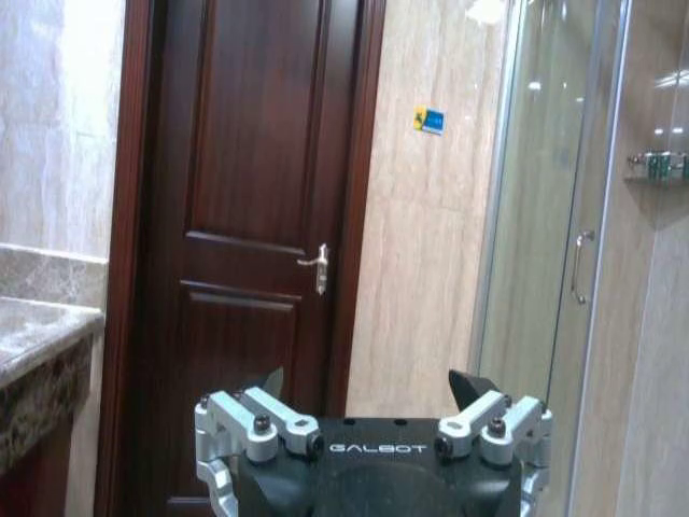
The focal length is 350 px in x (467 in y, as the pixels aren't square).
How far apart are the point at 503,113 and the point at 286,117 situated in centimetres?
84.8

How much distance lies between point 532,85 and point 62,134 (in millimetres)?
1589

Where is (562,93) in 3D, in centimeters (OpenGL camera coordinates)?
(69.4, 40.9, -114.3)

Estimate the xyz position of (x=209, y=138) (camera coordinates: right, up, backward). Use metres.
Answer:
(-0.507, 0.328, -1.255)

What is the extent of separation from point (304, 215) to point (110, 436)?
84.4cm

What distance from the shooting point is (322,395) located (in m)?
1.345

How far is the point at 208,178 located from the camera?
1.259 metres

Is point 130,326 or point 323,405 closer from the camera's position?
point 130,326

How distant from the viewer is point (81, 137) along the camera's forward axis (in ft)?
3.544

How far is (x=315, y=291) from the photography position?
4.453ft

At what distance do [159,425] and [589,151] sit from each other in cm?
155.9

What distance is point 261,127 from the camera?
1296 mm

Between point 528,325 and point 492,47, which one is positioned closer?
point 528,325

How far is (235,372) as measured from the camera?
4.276 ft

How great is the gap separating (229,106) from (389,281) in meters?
0.758

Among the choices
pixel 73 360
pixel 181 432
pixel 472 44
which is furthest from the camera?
pixel 472 44

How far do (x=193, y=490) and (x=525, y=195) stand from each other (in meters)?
1.455

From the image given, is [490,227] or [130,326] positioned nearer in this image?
[130,326]

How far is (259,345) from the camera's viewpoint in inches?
51.98

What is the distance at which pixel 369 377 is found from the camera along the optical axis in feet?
4.332

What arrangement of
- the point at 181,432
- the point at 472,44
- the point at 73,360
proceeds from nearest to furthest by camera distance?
the point at 73,360 → the point at 181,432 → the point at 472,44

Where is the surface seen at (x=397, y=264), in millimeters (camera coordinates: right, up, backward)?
(180, -12, -1332)

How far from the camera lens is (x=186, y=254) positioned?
1.248 meters
